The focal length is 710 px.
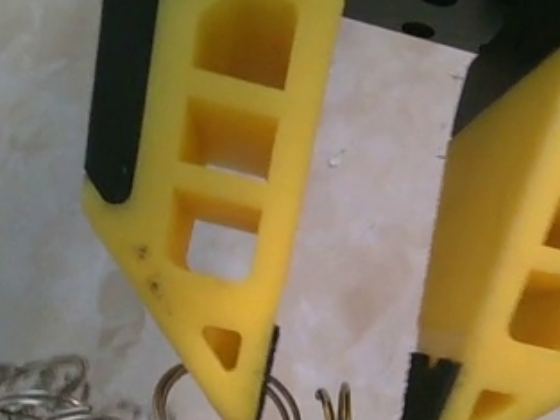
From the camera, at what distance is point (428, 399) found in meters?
0.096

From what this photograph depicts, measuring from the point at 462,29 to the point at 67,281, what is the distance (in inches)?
10.88

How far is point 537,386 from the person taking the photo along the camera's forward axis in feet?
0.287

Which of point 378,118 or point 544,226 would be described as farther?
point 378,118

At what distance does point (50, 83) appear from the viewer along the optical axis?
1.313ft

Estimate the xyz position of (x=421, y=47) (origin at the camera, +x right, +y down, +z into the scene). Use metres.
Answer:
(0.076, -0.087, 0.380)

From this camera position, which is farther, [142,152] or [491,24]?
[491,24]

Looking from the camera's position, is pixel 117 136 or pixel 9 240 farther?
pixel 9 240

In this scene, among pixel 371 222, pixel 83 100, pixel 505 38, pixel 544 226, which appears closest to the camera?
pixel 544 226

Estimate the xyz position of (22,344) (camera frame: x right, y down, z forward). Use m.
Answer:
(-0.125, 0.066, 0.349)

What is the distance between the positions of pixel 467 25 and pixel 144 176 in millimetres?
72

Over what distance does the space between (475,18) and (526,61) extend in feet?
0.097

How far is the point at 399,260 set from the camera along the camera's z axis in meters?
0.340

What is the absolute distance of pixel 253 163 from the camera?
0.329ft

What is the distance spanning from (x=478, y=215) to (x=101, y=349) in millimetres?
278

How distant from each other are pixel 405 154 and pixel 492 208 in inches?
10.66

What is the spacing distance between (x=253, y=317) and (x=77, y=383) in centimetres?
27.3

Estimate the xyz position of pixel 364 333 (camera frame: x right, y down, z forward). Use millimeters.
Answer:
(40, 59, 329)

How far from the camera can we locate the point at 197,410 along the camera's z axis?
0.326 metres

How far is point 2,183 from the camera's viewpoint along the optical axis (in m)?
0.382

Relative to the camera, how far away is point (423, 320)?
11.1 centimetres

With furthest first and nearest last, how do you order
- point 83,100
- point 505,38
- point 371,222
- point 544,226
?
point 83,100 → point 371,222 → point 505,38 → point 544,226

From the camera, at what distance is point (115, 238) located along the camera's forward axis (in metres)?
0.087
